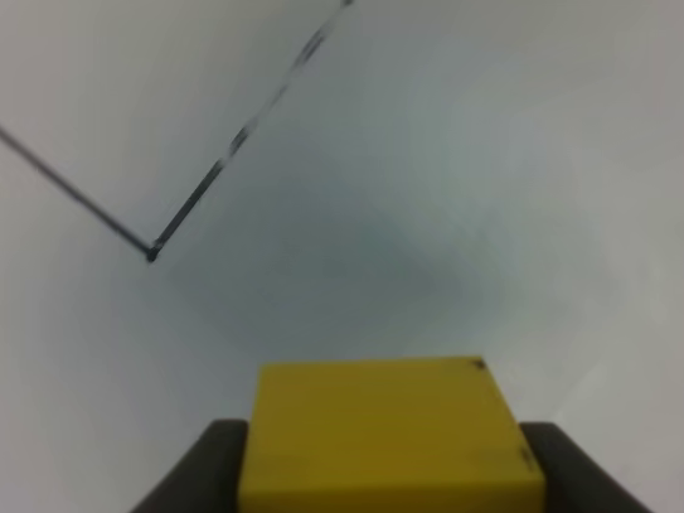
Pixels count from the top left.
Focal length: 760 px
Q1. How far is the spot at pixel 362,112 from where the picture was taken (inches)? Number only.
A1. 9.5

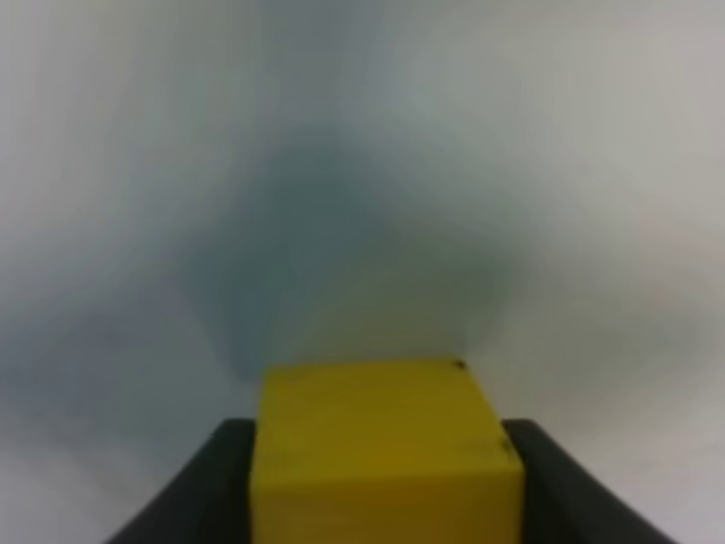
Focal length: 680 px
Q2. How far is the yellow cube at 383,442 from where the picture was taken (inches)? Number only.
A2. 4.3

